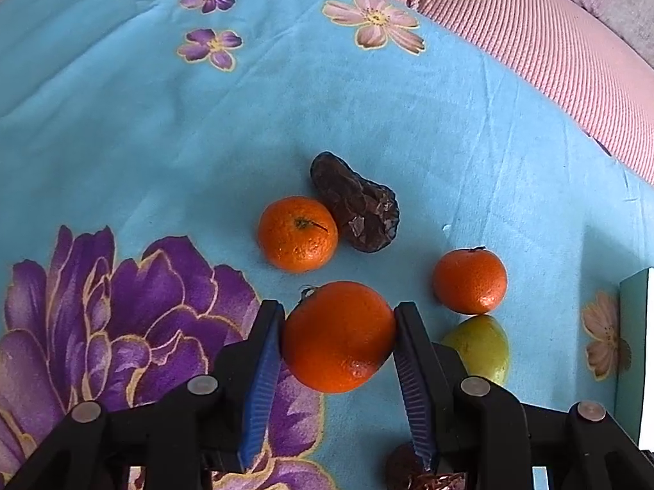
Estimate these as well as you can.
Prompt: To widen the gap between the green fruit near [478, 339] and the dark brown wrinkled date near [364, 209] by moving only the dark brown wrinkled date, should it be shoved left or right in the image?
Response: left

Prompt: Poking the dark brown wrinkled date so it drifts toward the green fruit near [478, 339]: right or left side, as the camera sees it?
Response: left

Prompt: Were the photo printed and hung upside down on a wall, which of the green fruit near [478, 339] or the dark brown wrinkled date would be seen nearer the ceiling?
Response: the green fruit

